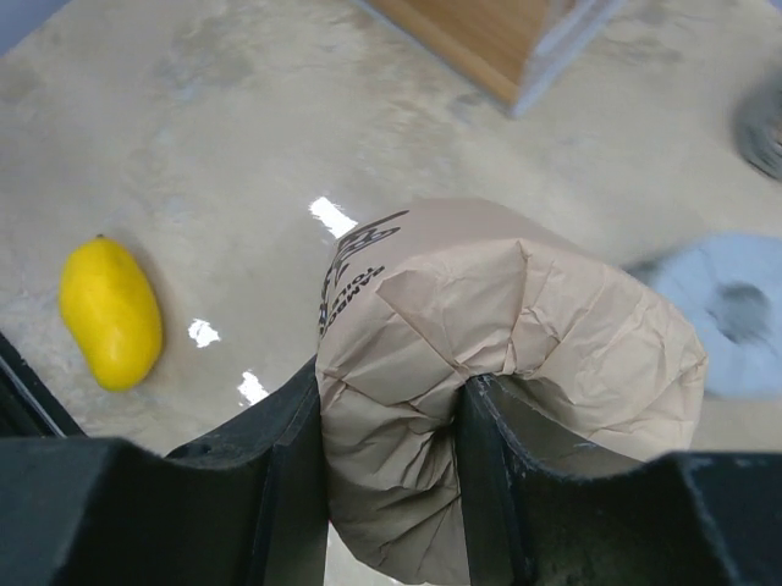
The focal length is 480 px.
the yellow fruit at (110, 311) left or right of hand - Left
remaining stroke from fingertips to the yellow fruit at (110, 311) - 13.7 cm
